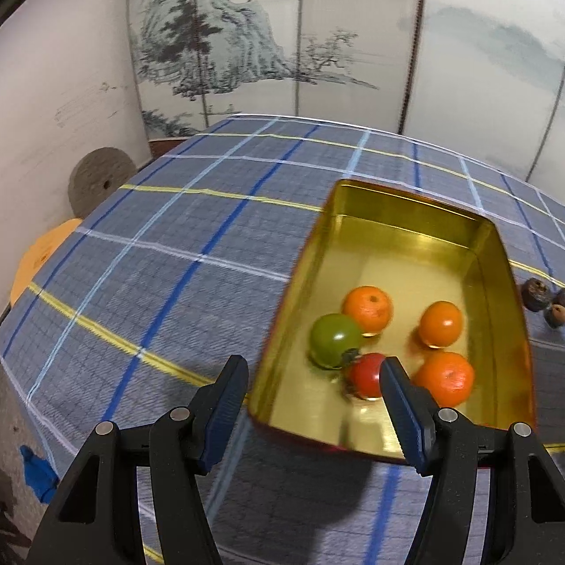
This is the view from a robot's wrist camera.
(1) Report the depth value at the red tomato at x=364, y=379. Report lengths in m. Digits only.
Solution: 0.157
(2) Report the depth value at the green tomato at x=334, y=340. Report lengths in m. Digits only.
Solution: 0.167
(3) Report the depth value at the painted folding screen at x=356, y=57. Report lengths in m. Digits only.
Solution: 0.666
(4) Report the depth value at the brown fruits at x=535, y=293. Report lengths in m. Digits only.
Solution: 0.216
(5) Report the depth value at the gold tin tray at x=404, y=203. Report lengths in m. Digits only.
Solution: 0.258
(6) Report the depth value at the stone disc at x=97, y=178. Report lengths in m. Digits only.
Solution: 1.023
